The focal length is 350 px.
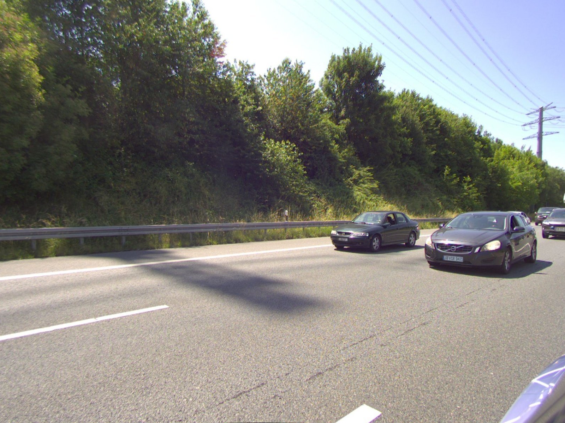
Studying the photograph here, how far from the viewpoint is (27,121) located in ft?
39.8

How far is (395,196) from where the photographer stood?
1359 inches

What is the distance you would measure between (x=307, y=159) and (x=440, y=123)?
3076 cm

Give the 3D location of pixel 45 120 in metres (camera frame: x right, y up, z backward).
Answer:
(-9.93, 3.68, -14.11)

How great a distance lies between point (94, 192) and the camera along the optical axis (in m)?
15.6

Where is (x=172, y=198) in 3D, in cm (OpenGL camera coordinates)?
(-578, 66, -1812)

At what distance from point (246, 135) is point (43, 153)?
40.5ft

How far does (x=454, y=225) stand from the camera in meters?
9.99

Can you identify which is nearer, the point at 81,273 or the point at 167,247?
the point at 81,273

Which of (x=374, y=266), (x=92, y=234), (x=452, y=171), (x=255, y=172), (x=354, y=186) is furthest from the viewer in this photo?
(x=452, y=171)

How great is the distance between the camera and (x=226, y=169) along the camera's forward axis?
948 inches

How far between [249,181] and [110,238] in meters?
13.1

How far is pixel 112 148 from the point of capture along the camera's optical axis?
18.8 meters

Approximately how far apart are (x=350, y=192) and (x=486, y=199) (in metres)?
34.6

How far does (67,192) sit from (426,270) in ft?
47.6

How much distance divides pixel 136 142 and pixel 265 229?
9327 millimetres

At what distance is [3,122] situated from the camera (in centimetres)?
1215

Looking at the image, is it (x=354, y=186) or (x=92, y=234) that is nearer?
(x=92, y=234)

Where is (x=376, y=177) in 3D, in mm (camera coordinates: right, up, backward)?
(9643, 3402, -36851)

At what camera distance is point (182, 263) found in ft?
29.4

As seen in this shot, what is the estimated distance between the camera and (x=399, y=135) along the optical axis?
41597 millimetres

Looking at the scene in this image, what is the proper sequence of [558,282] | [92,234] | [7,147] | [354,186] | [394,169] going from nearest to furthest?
1. [558,282]
2. [92,234]
3. [7,147]
4. [354,186]
5. [394,169]
